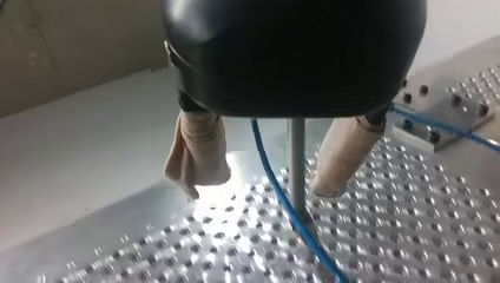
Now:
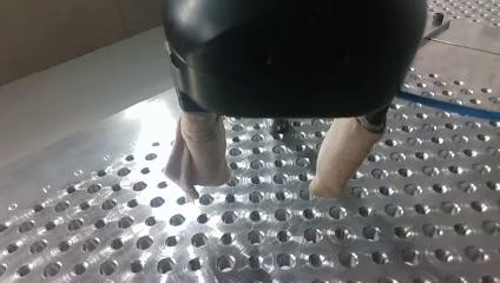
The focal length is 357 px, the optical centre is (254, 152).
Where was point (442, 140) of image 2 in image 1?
[449, 259]
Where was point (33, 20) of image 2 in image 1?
[115, 34]
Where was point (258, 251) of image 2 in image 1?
out of view
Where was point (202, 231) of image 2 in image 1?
out of view
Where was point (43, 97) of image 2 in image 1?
[115, 104]
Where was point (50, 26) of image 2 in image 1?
[129, 40]
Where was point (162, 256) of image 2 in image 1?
out of view
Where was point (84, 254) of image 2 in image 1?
out of view
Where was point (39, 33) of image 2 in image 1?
[119, 45]
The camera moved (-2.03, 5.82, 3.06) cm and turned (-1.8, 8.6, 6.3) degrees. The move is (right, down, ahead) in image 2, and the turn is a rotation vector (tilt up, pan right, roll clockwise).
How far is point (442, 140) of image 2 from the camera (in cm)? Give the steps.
Same point in image 1: (449, 259)
Lens distortion: small
Without the rotation = (449, 259) rotated by (1.8, -8.6, -6.3) degrees = (392, 223)
Shift in y = 223 - 140 = 83 px
Pixels from centre = 223 - 152 = 71 px
Depth = (focal length × move down - pixels from centre × move ahead) / shift = (357 × 5.82 - 71 × 3.06) / 83 = (2077.74 - 217.26) / 83 = 1860.48 / 83 = 22.4 cm
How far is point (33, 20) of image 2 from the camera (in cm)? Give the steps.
Same point in image 1: (115, 34)
Lens distortion: small
Without the rotation = (115, 34) rotated by (1.8, -8.6, -6.3) degrees = (33, 32)
Shift in y = 32 - 20 = 12 px
Pixels from centre = 32 - 152 = -120 px
Depth = (focal length × move down - pixels from centre × move ahead) / shift = (357 × 5.82 - (-120) × 3.06) / 12 = (2077.74 - (-367.2)) / 12 = 2444.94 / 12 = 203.7 cm
